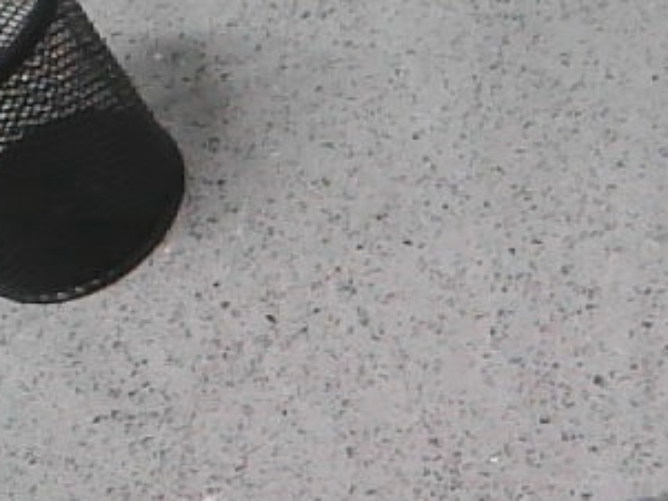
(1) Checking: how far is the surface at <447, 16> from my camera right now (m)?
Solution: approximately 0.390 m
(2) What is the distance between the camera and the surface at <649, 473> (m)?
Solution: approximately 0.279 m
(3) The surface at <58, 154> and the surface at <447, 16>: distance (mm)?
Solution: approximately 147 mm
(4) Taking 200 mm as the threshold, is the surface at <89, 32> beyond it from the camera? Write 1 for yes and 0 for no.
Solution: 1
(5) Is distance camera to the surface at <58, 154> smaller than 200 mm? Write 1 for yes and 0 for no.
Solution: 0
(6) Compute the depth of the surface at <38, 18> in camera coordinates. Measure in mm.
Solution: approximately 299 mm
